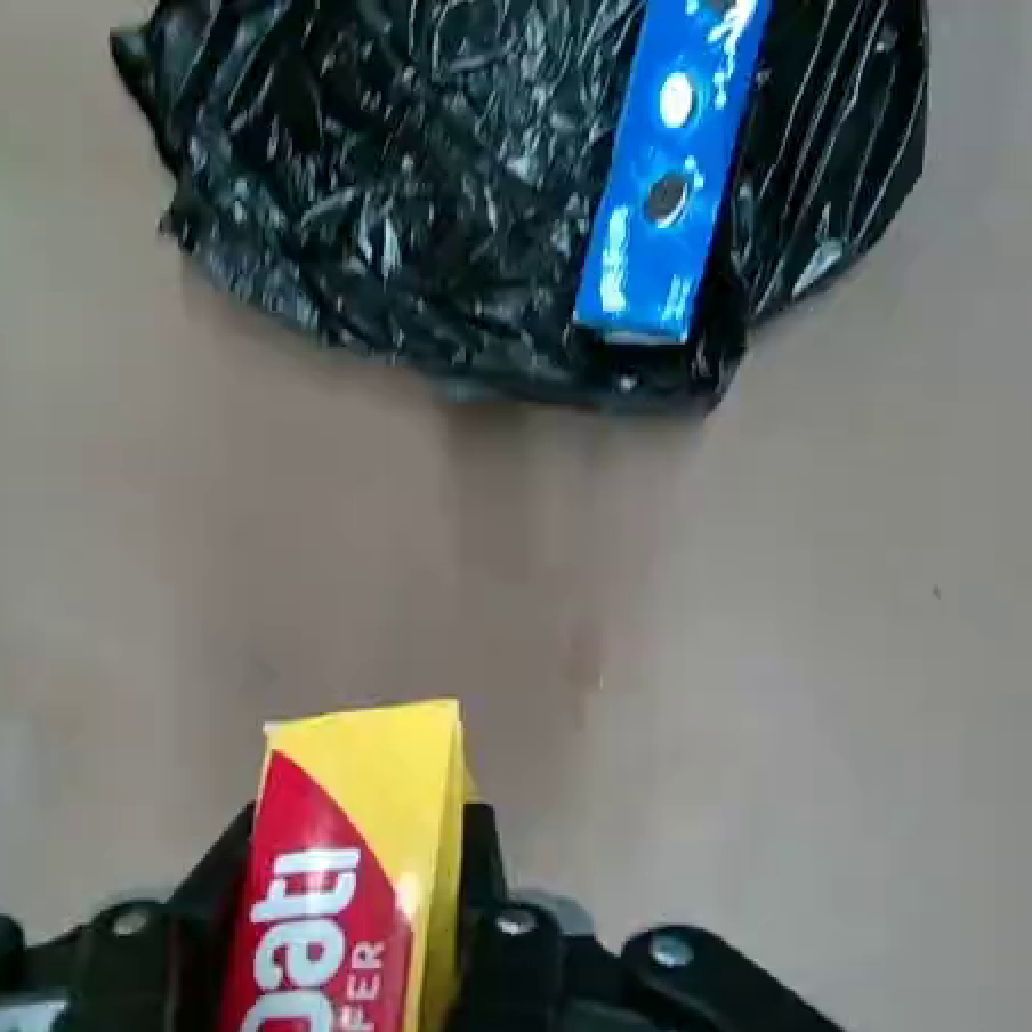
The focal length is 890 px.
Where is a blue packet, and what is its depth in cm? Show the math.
Pixel: (692, 74)
Edge pixels: (615, 152), (726, 179)
Size in pixels = √((726 - 615)² + (179 - 152)²) = 114 px
Physical size ≈ 5.1 cm
Distance from the camera = focal length · physical size / size in pixels = 890 · 5.1 / 114 = 39.8 cm
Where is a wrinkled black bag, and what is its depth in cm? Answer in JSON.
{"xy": [389, 165], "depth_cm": 48.0}
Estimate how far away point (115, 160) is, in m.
0.524
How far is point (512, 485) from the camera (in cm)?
51.1
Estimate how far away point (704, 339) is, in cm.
42.4
